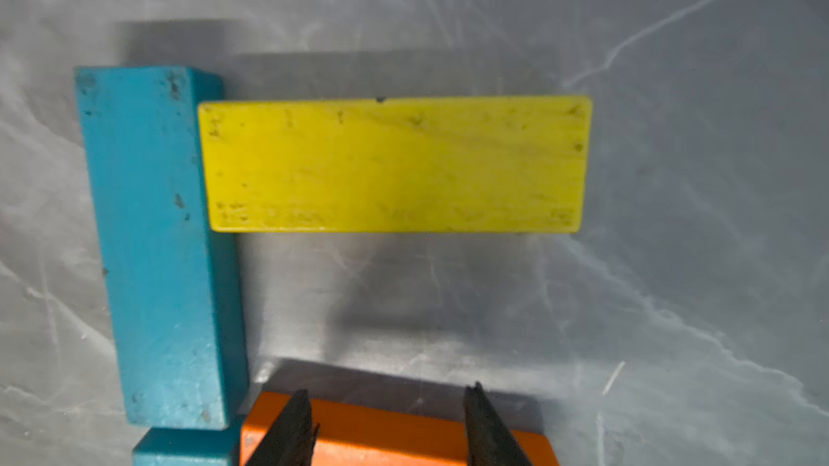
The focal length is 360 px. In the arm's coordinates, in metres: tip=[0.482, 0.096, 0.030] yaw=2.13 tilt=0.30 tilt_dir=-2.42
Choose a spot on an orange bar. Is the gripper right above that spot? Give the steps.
Orange bar: pixel (387, 451)
Spot straight below the gripper: (394, 376)
Error right in the picture ~ 0.000 m
Error up in the picture ~ -0.013 m
Picture right, in the arm's axes = (cos(yaw), sin(yaw)) = (cos(2.13), sin(2.13)) = (-0.531, 0.848)
Picture up, in the arm's axes = (-sin(yaw), cos(yaw)) = (-0.848, -0.531)
Move = error right * picture right + error up * picture up = 0.000 * (-0.531, 0.848) + (-0.013) * (-0.848, -0.531) = (0.011, 0.007) m
Target = tip + move = (0.482, 0.096) + (0.011, 0.007) = (0.493, 0.103) m
Length of the move = sqrt(0.011**2 + 0.007**2) = 0.013 m
Lined up (within 0.02 m)? 0.013 < 0.02, so yes
